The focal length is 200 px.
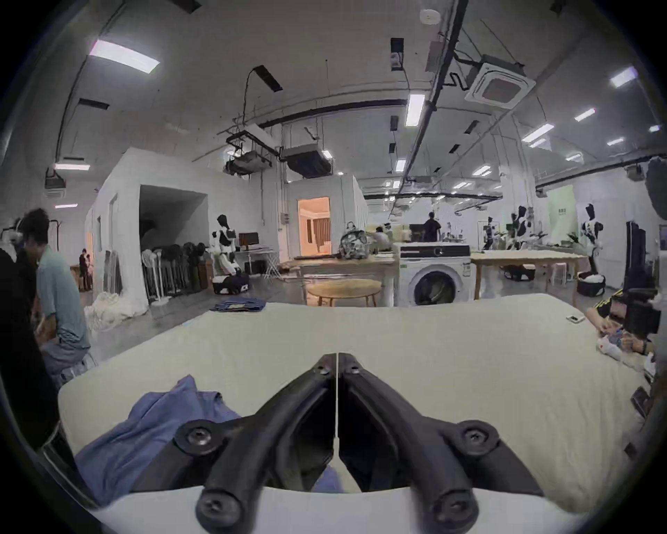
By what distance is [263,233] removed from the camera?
6.044 meters

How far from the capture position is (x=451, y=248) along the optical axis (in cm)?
131.7

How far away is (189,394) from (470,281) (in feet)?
5.755

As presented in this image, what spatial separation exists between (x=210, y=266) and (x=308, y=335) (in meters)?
4.546

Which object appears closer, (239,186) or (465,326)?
(465,326)

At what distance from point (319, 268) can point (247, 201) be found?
5.191m

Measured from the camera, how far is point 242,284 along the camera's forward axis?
11.426 ft

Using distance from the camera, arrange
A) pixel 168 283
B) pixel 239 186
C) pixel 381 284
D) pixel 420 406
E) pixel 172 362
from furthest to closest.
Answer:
pixel 239 186 → pixel 168 283 → pixel 381 284 → pixel 172 362 → pixel 420 406

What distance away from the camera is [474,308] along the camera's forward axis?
79.9 cm

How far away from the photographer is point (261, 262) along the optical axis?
17.991 ft

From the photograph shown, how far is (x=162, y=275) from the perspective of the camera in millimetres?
3374

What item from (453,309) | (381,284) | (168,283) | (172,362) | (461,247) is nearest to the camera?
(172,362)

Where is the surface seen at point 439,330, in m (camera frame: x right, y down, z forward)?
(0.402, 0.238, 0.660)

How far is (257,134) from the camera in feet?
11.450

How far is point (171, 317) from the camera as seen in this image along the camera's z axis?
2359mm

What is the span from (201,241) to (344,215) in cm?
430.4

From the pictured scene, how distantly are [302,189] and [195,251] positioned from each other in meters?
4.069

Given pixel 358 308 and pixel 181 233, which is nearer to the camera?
pixel 358 308

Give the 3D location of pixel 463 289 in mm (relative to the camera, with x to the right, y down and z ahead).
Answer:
(1030, 172, 1349)

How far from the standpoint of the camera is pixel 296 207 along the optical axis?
6506 mm

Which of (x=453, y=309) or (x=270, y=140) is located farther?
(x=270, y=140)

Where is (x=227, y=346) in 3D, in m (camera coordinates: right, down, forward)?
(-0.369, 0.272, 0.588)

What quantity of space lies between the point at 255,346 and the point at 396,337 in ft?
1.613
